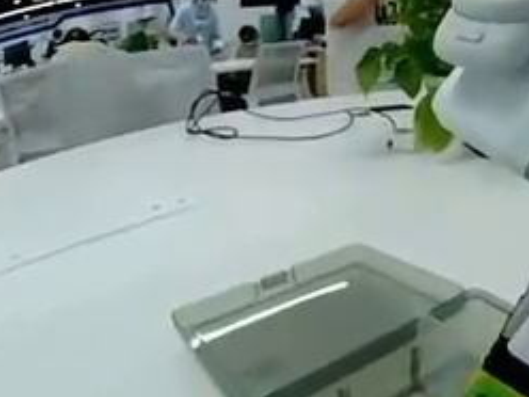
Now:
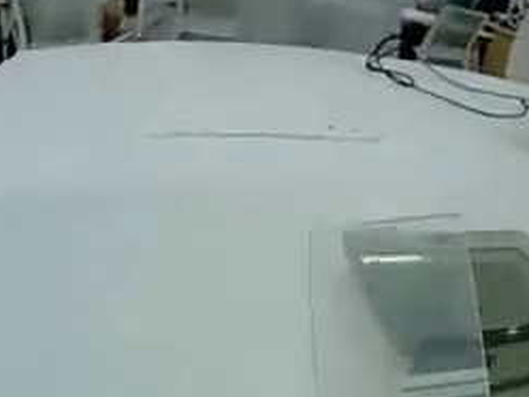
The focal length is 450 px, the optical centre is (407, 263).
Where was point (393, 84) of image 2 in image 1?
[216, 140]
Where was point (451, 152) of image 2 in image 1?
[281, 189]
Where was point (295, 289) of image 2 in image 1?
[146, 385]
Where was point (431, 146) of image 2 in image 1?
[260, 190]
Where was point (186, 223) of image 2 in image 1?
[38, 353]
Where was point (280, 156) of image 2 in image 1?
[113, 254]
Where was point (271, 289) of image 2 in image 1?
[125, 392]
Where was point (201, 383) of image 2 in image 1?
out of view
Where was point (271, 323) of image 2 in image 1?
out of view
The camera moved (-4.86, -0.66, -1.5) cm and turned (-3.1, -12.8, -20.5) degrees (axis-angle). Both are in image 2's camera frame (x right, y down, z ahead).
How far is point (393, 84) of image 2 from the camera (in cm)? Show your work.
Same point in image 1: (216, 140)
Lens distortion: too large to triangulate
Estimated depth: about 84.4 cm
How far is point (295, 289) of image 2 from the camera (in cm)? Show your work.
Same point in image 1: (146, 385)
Lens distortion: too large to triangulate
Estimated depth: about 30.0 cm
